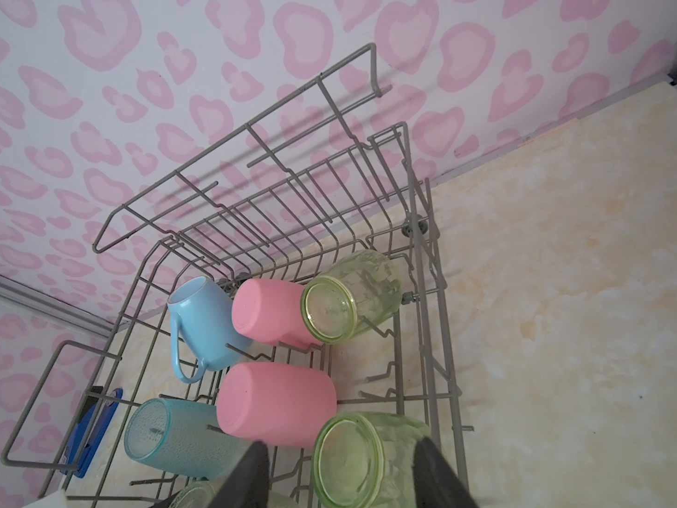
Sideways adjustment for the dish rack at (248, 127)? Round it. left by 0.09 m
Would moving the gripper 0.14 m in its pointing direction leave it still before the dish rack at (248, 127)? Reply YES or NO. YES
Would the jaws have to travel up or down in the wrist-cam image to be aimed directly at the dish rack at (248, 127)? up
